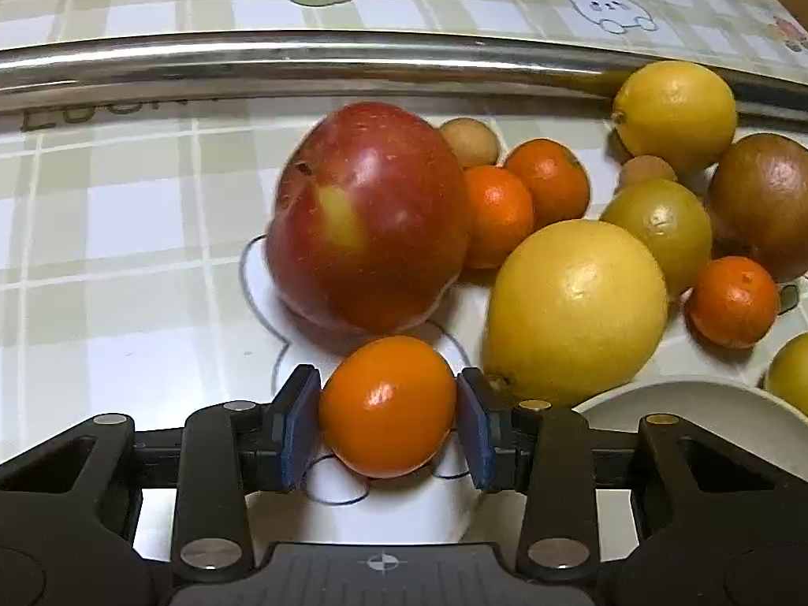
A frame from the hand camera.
Query: Please say whether the orange at pixel (388,403) is narrow enough for gripper fingers that open to 70mm. Answer yes or no.
Result: yes
Query: I need the plate at pixel (742,414) at the green checked cloth at pixel (42,272). Do I move it left or right in the picture?
Result: left
Query: Determine if the red apple at pixel (370,222) sits right or left of the green checked cloth at pixel (42,272) in the picture.
Result: right
Query: Looking at this image, is the orange at pixel (388,403) placed to the right or the left of the green checked cloth at pixel (42,272)?
Result: right
